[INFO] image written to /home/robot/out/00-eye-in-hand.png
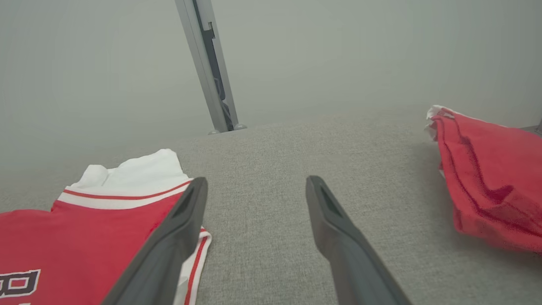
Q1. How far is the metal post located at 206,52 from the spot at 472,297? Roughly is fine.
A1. About 624 millimeters.

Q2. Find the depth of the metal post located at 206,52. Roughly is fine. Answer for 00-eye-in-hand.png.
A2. About 595 millimeters from the camera.

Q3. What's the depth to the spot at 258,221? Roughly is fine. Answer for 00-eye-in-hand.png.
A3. 209 millimeters or so.

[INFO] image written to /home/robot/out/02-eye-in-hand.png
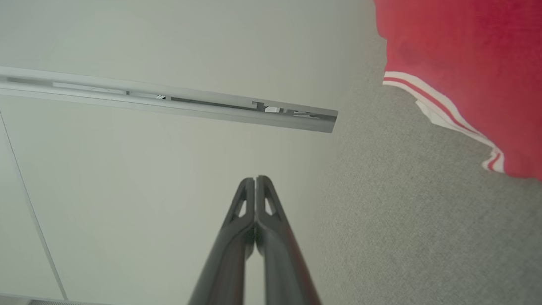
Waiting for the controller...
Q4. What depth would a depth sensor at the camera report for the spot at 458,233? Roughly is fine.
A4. Its depth is about 180 millimeters.

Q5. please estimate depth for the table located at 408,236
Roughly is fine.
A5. Looks like 224 millimeters.

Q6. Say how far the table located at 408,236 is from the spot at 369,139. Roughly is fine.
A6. Approximately 130 millimeters.

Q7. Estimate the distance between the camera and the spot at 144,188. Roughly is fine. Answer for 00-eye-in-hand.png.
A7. The spot at 144,188 sits about 257 millimeters away.

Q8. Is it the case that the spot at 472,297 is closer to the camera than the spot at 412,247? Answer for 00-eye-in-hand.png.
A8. yep

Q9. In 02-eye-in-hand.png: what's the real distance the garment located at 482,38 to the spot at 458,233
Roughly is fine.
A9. Just about 129 millimeters.

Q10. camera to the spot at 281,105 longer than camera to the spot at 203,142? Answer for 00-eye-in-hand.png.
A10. yep

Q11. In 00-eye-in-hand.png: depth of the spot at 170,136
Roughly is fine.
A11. 670 millimeters.

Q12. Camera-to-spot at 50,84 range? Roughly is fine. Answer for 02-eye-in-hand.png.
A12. The depth is 658 millimeters.

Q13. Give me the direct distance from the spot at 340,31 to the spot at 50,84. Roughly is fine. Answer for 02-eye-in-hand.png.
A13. I get 823 millimeters.

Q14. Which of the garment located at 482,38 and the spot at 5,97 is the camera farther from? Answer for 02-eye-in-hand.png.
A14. The spot at 5,97 lies farther out.

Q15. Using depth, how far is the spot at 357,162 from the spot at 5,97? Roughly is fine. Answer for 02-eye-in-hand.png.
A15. 999 millimeters or so.

